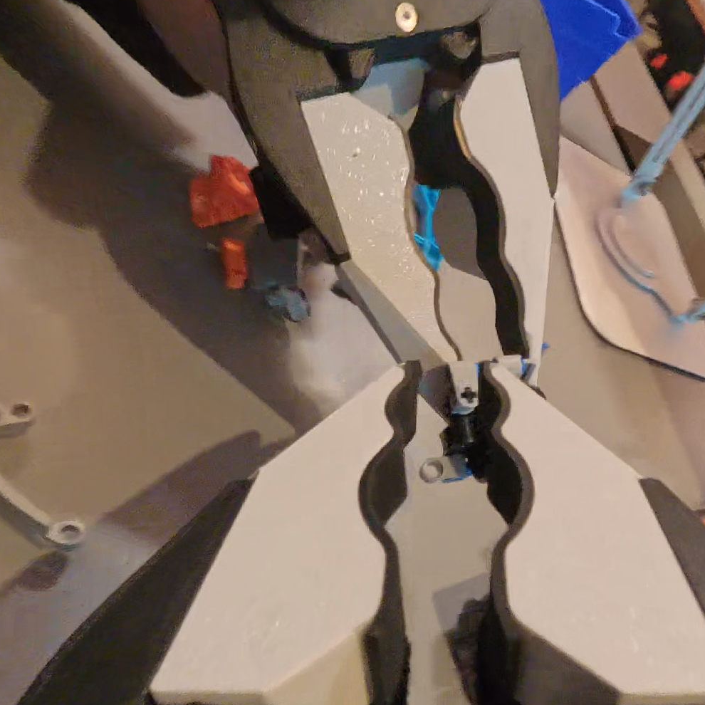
quick check: the point at (x=152, y=312) or the point at (x=389, y=51) closer to cam? The point at (x=389, y=51)
Please give distance of the point at (x=481, y=52) from the point at (x=389, y=51). About 2.6 cm
What's the depth to the point at (x=508, y=278)? About 17.6 cm
I want to know how far the point at (x=394, y=251) is from the camera. About 16.7 cm
Depth of the point at (x=298, y=612) from the viewer? About 7.0 cm
What's the range from the camera to the point at (x=481, y=52)? About 17.2 cm
